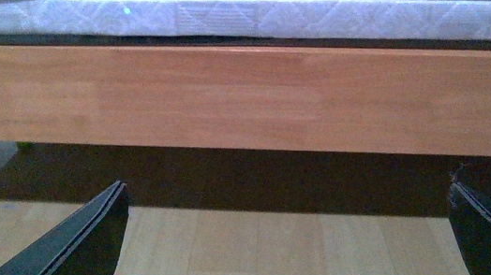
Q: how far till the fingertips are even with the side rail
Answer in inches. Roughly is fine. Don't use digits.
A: sixteen inches
